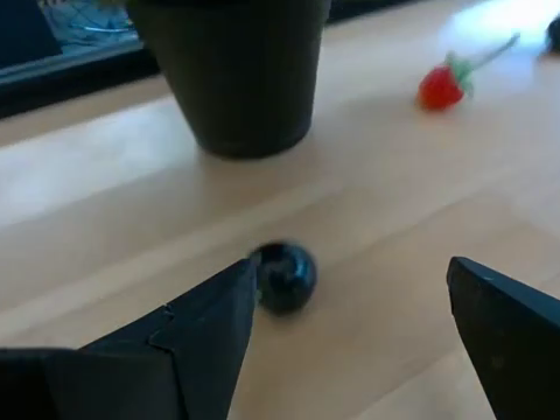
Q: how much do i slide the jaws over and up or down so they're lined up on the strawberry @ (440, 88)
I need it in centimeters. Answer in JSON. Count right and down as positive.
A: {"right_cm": 6.5, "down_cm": -4.9}
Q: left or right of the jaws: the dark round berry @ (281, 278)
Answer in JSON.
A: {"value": "left"}
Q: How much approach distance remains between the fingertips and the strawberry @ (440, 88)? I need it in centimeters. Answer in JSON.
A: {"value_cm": 13.2}
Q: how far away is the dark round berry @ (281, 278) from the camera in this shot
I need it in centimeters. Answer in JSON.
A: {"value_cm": 12.6}
